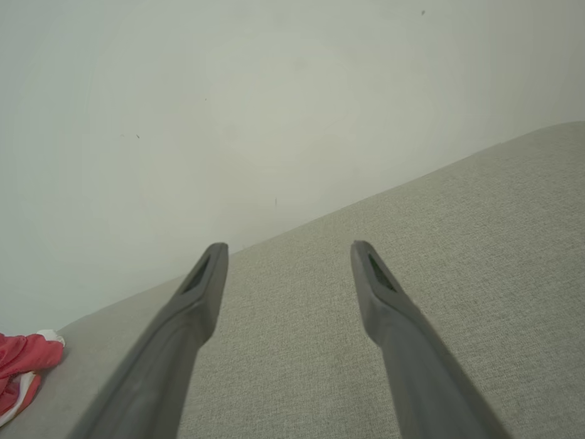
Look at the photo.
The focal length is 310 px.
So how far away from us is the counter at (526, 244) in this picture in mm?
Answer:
243
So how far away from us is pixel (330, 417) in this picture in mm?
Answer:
198
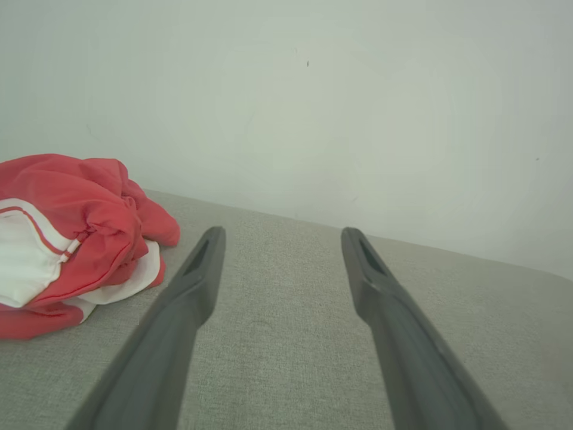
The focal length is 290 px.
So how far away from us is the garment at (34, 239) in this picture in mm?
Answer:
201
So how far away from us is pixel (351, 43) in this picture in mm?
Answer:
550
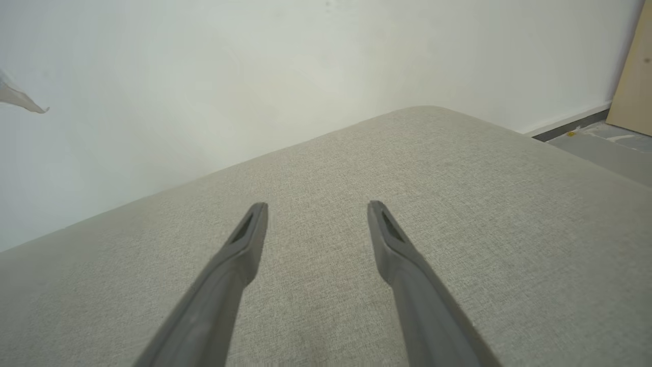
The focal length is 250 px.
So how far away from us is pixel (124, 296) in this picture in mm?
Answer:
224
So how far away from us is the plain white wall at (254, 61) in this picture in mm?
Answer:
520
